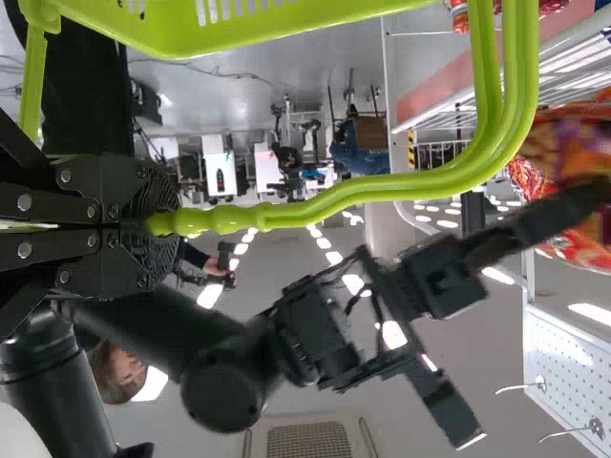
**Camera-to-point at [420, 359] range? (Unit: metres) Format: JSON**
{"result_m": 0.278}

**Depth check: which is nearer the camera, the point at [242, 16] or the green handle @ [382, 184]? Format: JSON**
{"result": "green handle @ [382, 184]"}

**depth of the point at [271, 33]
(Unit: metres) Format: JSON**
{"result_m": 0.302}

